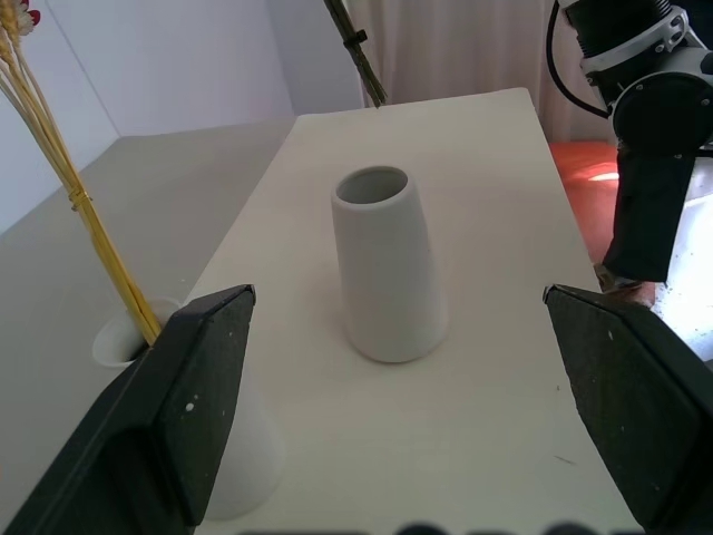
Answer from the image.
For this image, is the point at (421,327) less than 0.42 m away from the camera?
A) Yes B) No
A)
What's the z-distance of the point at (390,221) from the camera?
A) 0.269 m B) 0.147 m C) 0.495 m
A)
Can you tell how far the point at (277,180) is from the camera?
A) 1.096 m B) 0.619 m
B)
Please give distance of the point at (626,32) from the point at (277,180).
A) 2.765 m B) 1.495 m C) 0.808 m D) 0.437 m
D)
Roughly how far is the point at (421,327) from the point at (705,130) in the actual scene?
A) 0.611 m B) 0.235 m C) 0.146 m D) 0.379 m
B)
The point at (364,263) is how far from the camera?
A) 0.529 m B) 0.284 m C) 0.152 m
B)
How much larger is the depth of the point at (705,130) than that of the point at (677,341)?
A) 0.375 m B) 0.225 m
B)
